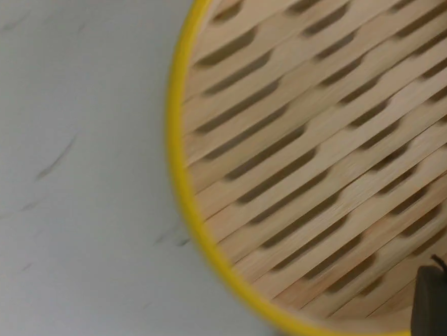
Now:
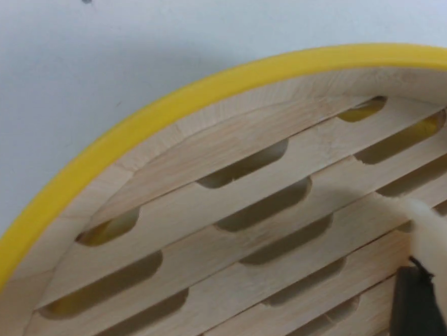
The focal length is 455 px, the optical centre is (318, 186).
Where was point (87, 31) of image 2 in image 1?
out of view
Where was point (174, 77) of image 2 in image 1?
out of view
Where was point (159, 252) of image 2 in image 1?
[254, 29]
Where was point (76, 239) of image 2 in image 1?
[212, 18]
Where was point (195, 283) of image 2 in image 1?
[277, 45]
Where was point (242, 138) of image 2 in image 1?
out of view
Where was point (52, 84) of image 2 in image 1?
out of view
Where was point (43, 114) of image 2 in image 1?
out of view
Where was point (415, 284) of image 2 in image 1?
on the gripper
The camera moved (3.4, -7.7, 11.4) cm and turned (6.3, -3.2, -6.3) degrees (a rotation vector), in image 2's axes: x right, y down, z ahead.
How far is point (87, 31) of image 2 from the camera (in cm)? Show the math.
Same point in image 1: out of view, so can't triangulate
Depth ≈ 16.8 cm
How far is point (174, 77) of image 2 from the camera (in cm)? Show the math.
Same point in image 1: out of view, so can't triangulate
Depth ≈ 17.3 cm
